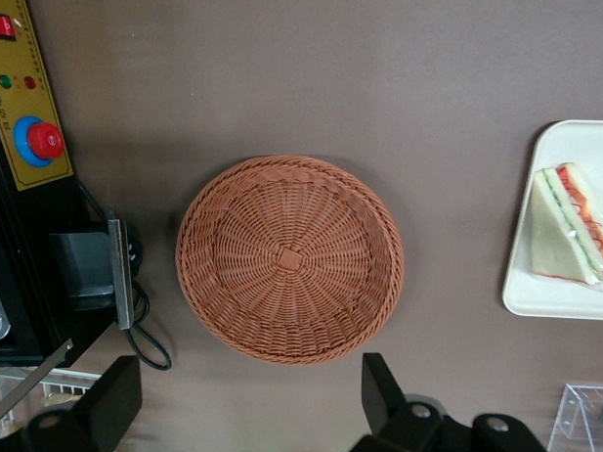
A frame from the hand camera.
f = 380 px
### How much extra distance from the camera does pixel <312, 328> have compared with pixel <309, 84>, in cm? Roughly is fine.
9 cm

### How much extra distance from the camera does pixel <472, 348> have compared with pixel <117, 220>, in cm? Roughly is fine.
11 cm

### Need depth of the basket located at <290, 259> from the camera. In cm, please. Roughly is fine.
52 cm

### Does pixel <393, 288> fall at a range of less than 81 cm from the camera? Reply YES or NO.
YES

### How far does pixel <533, 166> lie from the point of view of this shot, in cm? Roughly is fine.
47 cm

### Find the distance between pixel <251, 102> and the camera. In cm, please. Roughly is fine.
48 cm

